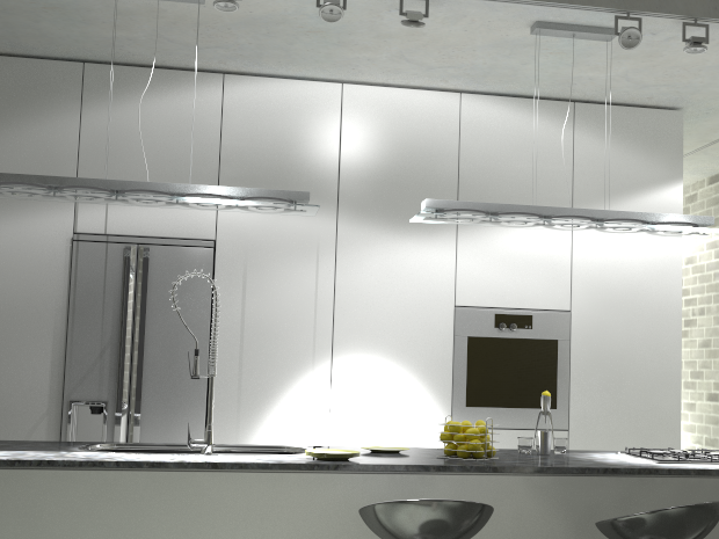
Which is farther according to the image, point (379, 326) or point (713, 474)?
point (379, 326)

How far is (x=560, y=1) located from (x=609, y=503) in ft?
7.25

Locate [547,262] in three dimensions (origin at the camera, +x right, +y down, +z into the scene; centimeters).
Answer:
(111, -4, 601)

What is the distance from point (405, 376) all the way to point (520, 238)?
3.47ft

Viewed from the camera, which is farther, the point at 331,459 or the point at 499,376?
the point at 499,376

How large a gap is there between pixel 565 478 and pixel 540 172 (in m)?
2.53

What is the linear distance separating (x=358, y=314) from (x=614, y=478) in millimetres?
2183

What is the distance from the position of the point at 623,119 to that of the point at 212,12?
261 cm

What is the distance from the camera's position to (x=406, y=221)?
5.94 metres

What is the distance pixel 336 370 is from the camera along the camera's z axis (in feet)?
19.1

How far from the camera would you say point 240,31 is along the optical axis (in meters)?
5.20

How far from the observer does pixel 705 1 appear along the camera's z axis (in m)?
4.67

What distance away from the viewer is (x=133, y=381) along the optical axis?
5616 mm

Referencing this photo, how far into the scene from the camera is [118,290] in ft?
18.6

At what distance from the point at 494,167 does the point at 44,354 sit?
273 cm

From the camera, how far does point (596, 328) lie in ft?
19.7

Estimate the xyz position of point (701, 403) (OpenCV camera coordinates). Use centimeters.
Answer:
(277, 109, 818)

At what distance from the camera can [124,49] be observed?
5587mm

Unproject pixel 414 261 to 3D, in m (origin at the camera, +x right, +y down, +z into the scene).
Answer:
(0.32, -0.05, 5.92)

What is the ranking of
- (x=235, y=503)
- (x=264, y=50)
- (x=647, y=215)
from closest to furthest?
(x=235, y=503)
(x=647, y=215)
(x=264, y=50)

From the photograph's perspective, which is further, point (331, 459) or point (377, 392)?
point (377, 392)

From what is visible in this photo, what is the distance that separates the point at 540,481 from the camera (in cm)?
396

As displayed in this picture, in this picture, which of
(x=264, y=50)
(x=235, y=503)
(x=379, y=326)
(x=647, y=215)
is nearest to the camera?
(x=235, y=503)
